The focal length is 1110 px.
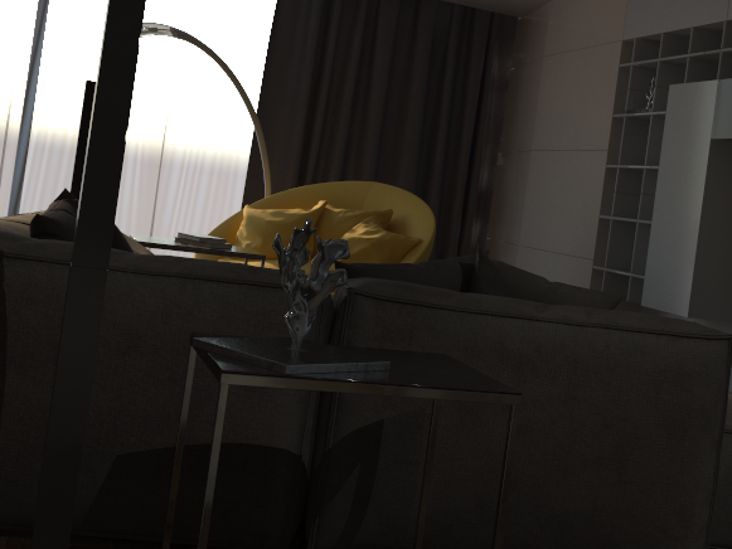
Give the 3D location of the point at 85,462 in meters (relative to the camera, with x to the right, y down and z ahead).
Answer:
(-0.65, 0.43, 2.67)

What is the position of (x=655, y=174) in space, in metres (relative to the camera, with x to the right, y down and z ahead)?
(1.71, -0.59, 6.41)

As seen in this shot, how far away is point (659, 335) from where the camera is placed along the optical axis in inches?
112

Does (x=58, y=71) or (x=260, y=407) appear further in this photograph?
(x=58, y=71)

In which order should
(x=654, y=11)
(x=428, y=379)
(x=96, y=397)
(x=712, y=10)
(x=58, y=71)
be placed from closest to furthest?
(x=428, y=379)
(x=96, y=397)
(x=712, y=10)
(x=654, y=11)
(x=58, y=71)

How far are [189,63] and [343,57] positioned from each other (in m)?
1.16

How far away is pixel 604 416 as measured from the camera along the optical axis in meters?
2.80

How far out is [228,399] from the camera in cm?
270

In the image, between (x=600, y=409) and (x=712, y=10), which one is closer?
(x=600, y=409)

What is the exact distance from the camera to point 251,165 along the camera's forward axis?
825 centimetres

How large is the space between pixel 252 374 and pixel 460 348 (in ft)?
2.74

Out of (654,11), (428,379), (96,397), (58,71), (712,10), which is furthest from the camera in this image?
(58,71)

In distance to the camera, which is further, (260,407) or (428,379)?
(260,407)

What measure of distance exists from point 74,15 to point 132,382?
19.8 feet

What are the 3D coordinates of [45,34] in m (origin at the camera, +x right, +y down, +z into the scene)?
(-2.27, -1.71, 7.94)

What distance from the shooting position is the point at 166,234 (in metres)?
8.43

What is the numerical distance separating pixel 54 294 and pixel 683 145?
4.24 metres

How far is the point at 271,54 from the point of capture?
822 cm

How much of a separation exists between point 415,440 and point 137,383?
0.67 metres

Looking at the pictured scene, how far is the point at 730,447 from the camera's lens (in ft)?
10.5

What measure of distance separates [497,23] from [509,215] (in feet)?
5.38

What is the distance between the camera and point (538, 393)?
9.13 feet

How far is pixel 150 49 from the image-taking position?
822cm
